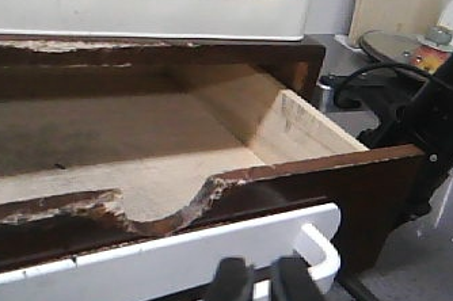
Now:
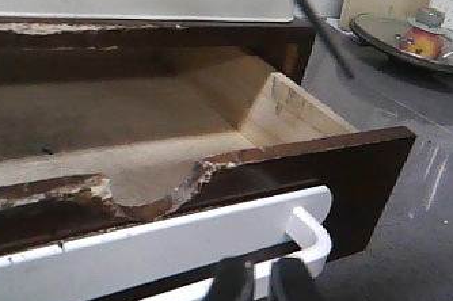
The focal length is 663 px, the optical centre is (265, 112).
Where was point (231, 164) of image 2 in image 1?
[241, 181]
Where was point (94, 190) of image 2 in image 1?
[107, 206]
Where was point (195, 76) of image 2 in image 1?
[206, 93]
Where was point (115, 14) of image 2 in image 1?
[129, 32]
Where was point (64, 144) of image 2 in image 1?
[76, 159]
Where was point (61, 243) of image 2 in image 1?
[74, 257]
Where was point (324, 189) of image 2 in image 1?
[333, 206]
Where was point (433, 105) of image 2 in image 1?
hidden
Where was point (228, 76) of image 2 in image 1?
[238, 93]
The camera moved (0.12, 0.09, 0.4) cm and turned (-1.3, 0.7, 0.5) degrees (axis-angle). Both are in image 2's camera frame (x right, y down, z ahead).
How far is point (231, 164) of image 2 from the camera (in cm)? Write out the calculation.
In image 1: (241, 181)
Lens distortion: small
With the camera's turn undone = (241, 181) rotated by (1.3, -0.7, -0.5) degrees = (233, 166)
Shift in x = 233 - 231 = 2 px, too small to triangulate
Depth by eye ≈ 26.5 cm
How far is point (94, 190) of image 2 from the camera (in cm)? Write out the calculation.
In image 1: (107, 206)
Lens distortion: small
With the camera's turn undone = (107, 206) rotated by (1.3, -0.7, -0.5) degrees = (100, 192)
Shift in x = 100 - 94 = 6 px, too small to triangulate
Depth by eye ≈ 22.5 cm
